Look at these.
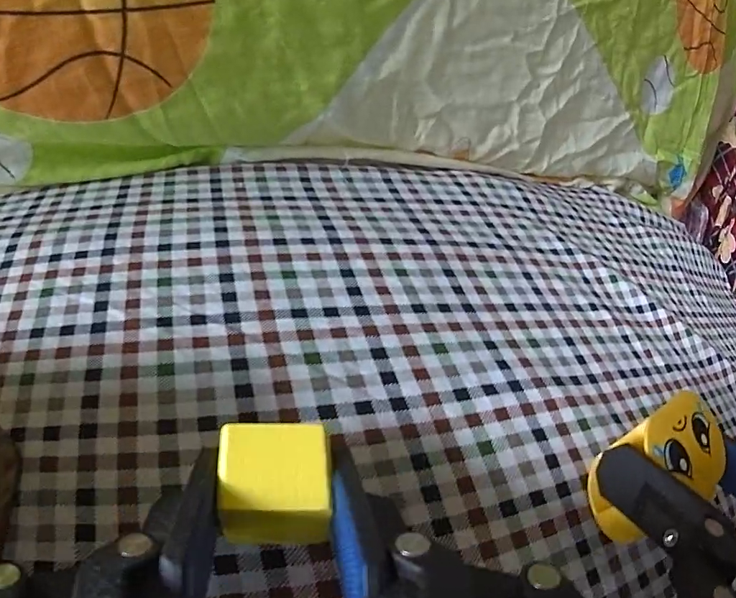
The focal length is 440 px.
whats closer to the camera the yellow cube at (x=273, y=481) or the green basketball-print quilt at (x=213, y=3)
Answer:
the yellow cube
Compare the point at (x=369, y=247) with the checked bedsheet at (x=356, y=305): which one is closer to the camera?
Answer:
the checked bedsheet at (x=356, y=305)
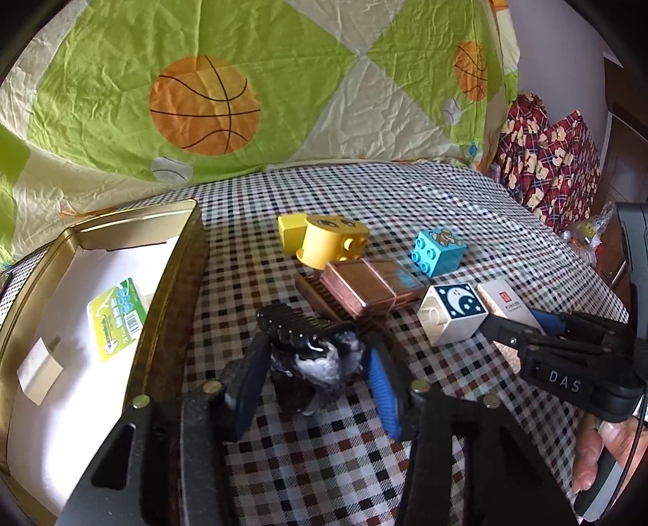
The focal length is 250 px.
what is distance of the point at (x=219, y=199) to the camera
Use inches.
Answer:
11.9 in
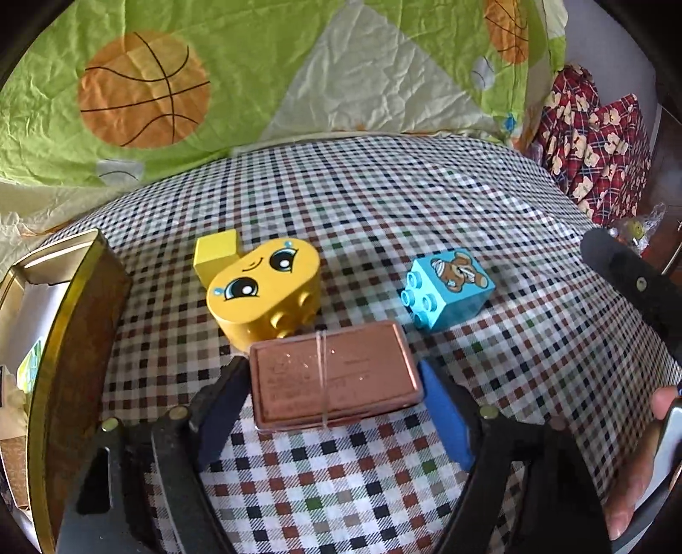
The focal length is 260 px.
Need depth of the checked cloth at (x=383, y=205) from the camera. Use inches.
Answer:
8.4 in
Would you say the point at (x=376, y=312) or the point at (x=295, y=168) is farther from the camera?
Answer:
the point at (x=295, y=168)
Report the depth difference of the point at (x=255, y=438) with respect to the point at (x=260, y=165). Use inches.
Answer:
-6.5 in
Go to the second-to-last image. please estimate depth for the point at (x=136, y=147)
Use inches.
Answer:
9.5 in
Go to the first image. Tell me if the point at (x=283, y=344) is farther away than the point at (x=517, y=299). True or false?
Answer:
false
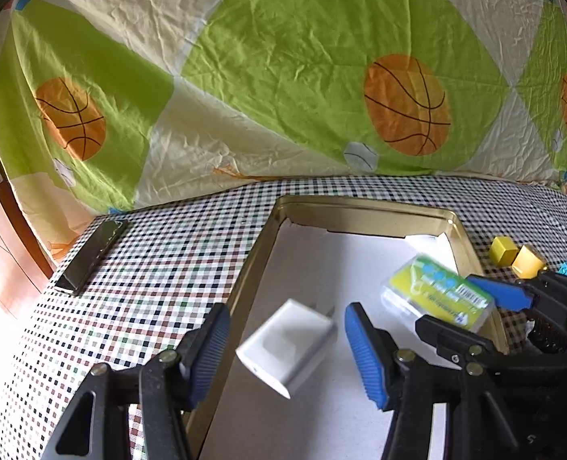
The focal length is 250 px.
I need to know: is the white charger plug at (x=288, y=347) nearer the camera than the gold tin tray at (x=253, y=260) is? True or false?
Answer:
true
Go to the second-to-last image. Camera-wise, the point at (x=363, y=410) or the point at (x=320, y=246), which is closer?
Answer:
the point at (x=363, y=410)
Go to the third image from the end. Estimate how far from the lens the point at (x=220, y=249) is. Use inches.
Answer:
9.0 in
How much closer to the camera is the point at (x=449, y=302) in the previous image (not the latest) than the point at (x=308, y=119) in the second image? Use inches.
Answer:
8.2 in
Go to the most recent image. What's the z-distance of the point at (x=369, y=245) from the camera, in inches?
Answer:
10.0 in
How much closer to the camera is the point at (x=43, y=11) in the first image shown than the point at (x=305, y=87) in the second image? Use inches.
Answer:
6.1 in
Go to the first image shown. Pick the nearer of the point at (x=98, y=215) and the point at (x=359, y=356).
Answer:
the point at (x=359, y=356)
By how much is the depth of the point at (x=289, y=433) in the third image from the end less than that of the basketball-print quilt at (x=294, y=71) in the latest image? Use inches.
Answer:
5.9 in
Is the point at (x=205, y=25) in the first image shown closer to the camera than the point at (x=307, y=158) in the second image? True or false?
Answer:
true
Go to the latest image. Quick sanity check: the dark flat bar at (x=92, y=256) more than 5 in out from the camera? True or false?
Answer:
true
